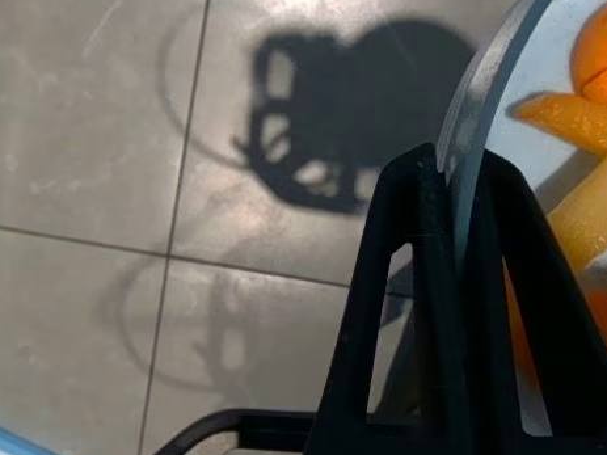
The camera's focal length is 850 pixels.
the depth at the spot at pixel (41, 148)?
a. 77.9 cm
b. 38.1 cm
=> a.
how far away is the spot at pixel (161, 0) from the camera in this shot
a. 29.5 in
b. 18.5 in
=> a.
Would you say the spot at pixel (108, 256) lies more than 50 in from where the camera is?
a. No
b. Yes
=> a.
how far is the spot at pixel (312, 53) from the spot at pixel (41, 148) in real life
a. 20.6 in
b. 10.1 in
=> b.
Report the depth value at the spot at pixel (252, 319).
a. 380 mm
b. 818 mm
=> b.
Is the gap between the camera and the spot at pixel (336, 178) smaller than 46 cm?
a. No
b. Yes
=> a.
